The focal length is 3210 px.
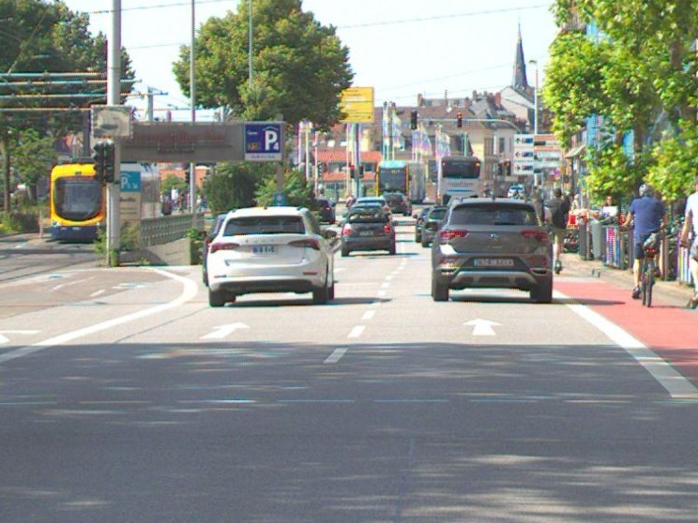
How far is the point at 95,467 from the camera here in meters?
17.6

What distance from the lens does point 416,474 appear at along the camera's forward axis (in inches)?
676

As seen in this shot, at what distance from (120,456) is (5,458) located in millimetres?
662

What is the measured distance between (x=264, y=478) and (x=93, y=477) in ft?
2.91

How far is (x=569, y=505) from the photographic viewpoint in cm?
1568

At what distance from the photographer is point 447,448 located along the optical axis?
1896cm

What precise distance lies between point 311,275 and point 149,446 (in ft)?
90.3

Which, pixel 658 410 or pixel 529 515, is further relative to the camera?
pixel 658 410

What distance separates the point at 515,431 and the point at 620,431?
68 centimetres

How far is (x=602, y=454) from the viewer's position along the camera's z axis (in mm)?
18731

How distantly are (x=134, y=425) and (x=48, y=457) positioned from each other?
228 cm

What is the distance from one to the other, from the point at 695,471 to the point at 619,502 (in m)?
1.96

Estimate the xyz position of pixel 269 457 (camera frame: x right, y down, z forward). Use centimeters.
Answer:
(-45, 110, 1819)

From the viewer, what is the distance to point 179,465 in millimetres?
17590

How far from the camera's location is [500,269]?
46573 millimetres

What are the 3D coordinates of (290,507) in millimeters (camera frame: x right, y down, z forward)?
(-280, 1164, 15345)

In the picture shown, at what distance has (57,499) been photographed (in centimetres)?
1582

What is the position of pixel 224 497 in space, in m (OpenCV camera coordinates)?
(-0.61, 1.15, 15.82)

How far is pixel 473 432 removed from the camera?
2009cm
